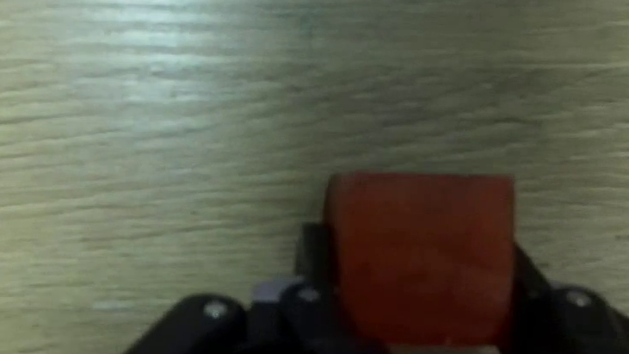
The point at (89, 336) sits 172 mm from the camera.
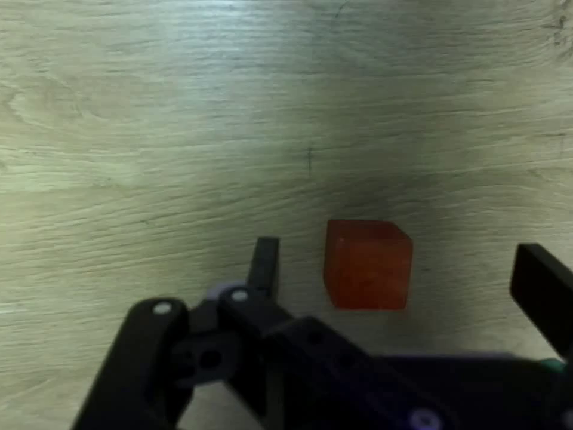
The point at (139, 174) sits 245 mm from the camera.
